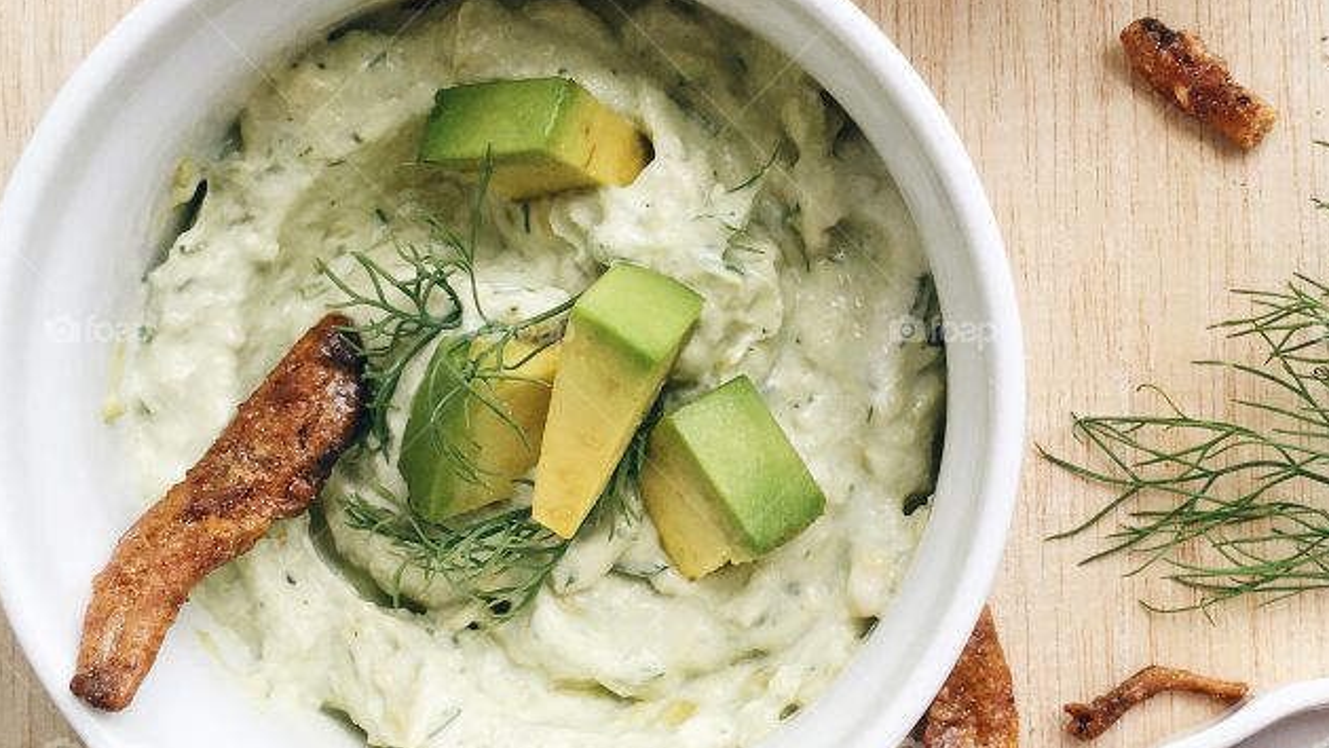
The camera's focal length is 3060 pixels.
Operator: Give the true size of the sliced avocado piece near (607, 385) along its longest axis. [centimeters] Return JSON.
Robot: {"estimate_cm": 3.7}
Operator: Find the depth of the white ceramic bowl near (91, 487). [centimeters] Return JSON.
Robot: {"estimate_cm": 41.2}
